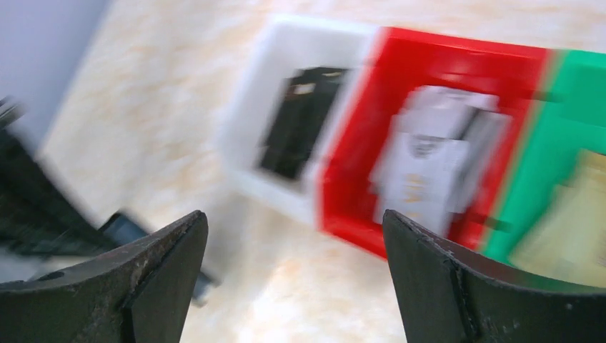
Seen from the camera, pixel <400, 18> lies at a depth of 13.3 in.
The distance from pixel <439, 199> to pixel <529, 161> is 3.0 in.
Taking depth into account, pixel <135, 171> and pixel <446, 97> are 16.5 in apart.
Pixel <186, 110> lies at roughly 17.2 in from the camera.
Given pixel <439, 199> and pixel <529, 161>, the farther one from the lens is pixel <439, 199>.
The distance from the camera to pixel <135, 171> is 17.7 in.
